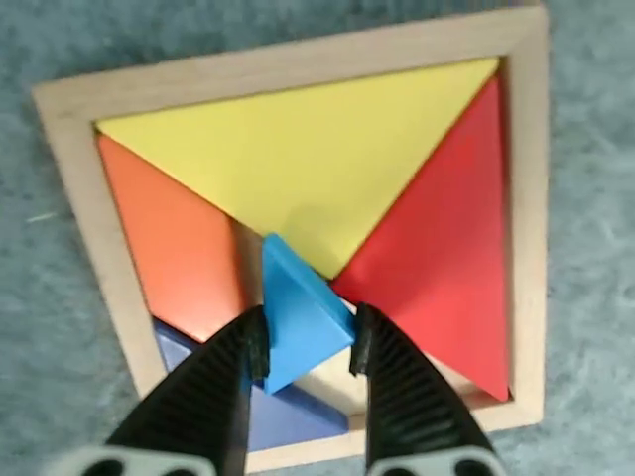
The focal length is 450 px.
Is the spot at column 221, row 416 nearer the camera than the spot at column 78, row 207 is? yes
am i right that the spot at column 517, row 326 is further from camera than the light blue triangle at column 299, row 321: yes
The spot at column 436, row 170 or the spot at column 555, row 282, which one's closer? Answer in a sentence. The spot at column 436, row 170 is in front.
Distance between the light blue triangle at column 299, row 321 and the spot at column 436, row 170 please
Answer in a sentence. That's roughly 5 cm.
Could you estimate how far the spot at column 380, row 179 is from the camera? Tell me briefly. 11 cm.
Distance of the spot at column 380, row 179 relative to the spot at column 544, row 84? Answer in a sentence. It comes to 5 cm.
